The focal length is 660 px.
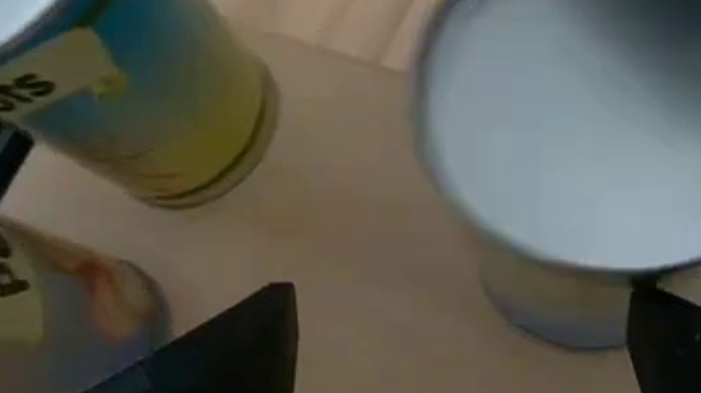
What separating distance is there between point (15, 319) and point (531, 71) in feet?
0.412

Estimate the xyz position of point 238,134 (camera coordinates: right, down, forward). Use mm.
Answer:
(-35, -20, 216)

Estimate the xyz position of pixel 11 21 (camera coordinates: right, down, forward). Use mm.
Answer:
(-70, -37, 145)

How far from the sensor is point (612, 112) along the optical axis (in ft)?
0.349

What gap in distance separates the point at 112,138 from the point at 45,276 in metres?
0.040

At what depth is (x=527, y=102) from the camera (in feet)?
0.363

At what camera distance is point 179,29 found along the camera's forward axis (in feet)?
0.583

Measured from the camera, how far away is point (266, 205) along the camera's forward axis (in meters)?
0.226

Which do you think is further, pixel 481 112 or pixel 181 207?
pixel 181 207

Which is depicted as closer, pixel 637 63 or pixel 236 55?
pixel 637 63

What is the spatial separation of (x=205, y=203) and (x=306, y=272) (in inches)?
1.79

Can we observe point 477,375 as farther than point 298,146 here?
No

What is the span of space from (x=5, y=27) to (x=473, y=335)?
0.141 meters

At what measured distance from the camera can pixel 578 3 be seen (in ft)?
0.373

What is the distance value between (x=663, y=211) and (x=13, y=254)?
5.64 inches

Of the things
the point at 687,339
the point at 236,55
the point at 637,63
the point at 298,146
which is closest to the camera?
the point at 687,339

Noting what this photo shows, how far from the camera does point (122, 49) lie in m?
0.162

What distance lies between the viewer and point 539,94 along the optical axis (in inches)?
4.35

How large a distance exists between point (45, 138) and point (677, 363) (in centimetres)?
16.1

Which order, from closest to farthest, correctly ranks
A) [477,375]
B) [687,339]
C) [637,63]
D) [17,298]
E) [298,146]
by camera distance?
[687,339] → [637,63] → [17,298] → [477,375] → [298,146]

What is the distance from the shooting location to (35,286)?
0.164 metres

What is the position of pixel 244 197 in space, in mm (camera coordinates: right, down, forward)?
(-36, 0, 229)

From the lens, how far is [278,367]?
0.094 metres
